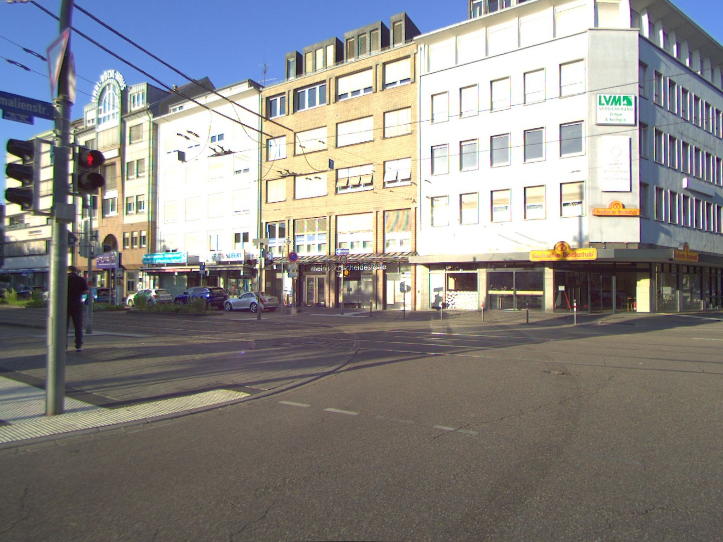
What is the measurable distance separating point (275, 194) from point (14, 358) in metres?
27.3

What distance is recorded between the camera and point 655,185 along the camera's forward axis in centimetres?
2537

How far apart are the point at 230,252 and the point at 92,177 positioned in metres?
28.8

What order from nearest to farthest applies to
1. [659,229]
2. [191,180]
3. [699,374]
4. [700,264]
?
1. [699,374]
2. [659,229]
3. [700,264]
4. [191,180]

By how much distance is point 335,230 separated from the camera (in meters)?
31.2

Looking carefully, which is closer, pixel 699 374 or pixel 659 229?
pixel 699 374

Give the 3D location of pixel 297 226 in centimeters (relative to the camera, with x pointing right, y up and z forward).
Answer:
(-477, 320, 3287)

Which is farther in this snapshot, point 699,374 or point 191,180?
point 191,180

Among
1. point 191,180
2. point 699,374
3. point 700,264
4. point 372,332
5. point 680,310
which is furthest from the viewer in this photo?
point 191,180

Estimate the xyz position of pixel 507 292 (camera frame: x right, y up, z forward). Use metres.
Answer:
(9.39, -1.36, 29.01)

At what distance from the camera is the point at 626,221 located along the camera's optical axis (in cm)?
2323

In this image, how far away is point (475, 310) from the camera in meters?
22.9

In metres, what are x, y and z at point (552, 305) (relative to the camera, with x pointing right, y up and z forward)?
(10.14, -1.75, 24.02)

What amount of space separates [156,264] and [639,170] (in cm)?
3629

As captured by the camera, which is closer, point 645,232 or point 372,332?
point 372,332

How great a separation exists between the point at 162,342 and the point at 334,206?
2196 centimetres

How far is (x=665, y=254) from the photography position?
2167cm

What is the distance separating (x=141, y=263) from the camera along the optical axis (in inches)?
1565

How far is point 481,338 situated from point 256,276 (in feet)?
84.3

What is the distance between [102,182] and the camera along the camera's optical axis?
45.1 metres

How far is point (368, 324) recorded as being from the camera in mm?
14933

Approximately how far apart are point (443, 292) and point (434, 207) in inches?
201

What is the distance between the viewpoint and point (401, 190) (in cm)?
2847
